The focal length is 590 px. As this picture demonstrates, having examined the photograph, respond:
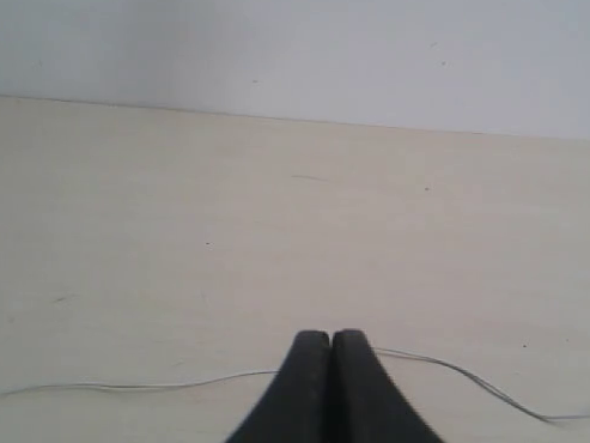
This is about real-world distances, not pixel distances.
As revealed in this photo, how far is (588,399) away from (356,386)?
13.02 inches

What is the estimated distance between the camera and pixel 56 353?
15.09 inches

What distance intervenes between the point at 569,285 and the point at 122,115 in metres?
0.512

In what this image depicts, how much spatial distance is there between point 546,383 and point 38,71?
64.8 centimetres

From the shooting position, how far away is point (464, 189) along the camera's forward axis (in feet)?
1.900

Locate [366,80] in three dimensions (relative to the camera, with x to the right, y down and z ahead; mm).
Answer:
(83, -164, 679)

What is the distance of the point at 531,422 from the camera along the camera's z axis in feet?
1.136

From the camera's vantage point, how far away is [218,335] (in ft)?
1.308

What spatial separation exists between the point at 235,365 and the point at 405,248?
0.184 metres

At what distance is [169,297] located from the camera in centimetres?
43.1

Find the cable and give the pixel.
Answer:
[103, 384]

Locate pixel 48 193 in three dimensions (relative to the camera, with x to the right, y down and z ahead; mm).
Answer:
(-221, -26, 546)

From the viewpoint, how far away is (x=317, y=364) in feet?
0.328

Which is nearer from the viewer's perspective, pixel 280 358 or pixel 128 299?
pixel 280 358

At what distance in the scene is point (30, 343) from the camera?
1.282 feet

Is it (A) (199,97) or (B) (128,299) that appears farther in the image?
(A) (199,97)

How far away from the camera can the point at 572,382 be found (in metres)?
0.373

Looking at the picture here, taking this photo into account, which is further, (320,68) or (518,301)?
(320,68)
